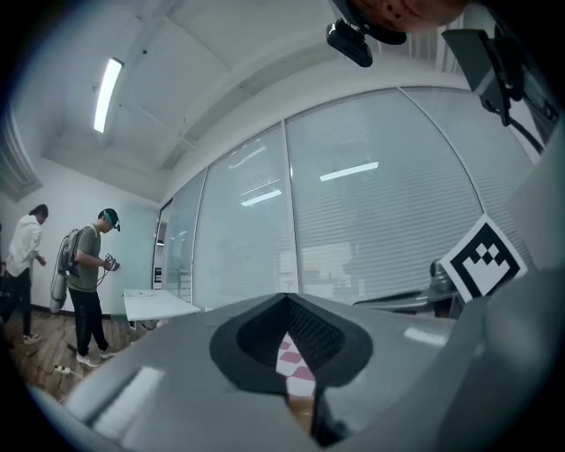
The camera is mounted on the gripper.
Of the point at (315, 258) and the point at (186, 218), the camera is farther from the point at (186, 218).
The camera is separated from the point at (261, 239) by 81cm.
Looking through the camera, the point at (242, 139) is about 119cm away.
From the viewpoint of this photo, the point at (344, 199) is 64cm away.
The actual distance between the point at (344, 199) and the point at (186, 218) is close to 163cm.
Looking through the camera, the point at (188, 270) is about 112cm away.
